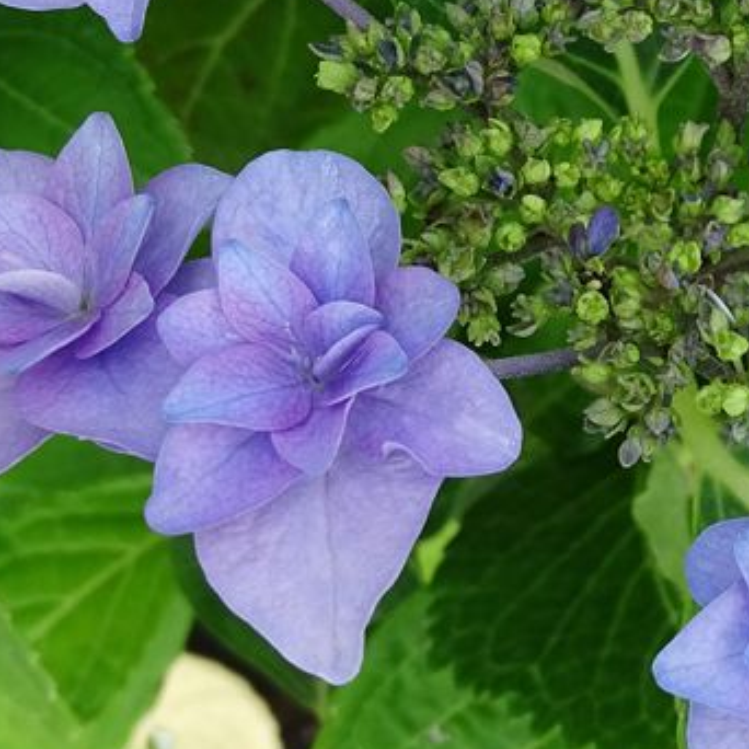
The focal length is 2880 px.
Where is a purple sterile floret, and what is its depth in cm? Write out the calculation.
Location: (318, 406)
Edge pixels: (314, 673), (323, 156)
Size in the image = √((323 - 314)² + (673 - 156)²) = 517 px
Real size ≈ 4.8 cm
Distance = focal length · real size / size in the image = 2880 · 4.8 / 517 = 26.7 cm
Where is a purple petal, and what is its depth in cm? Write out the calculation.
Location: (320, 559)
Edge pixels: (248, 623), (419, 469)
Size in the image = √((419 - 248)² + (623 - 469)²) = 230 px
Real size ≈ 2.1 cm
Distance = focal length · real size / size in the image = 2880 · 2.1 / 230 = 26.3 cm
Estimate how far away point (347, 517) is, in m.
0.267
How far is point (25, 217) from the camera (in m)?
0.284
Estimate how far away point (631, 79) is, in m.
0.347
